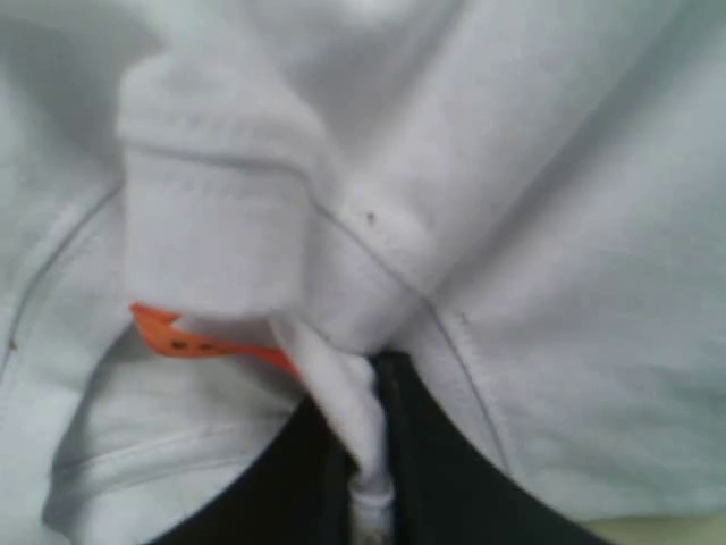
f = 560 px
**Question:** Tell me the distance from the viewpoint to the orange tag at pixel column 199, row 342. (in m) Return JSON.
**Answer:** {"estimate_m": 0.111}

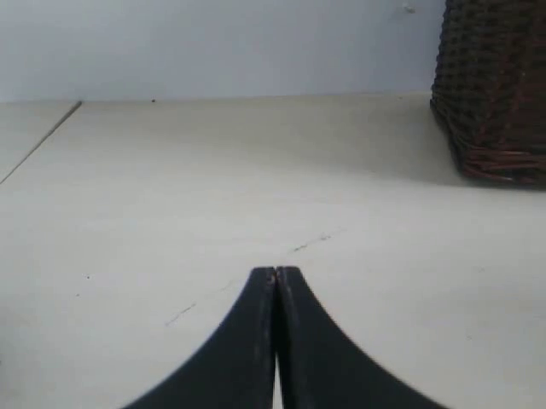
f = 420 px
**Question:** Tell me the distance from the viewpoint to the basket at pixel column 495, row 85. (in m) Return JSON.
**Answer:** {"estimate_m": 0.389}

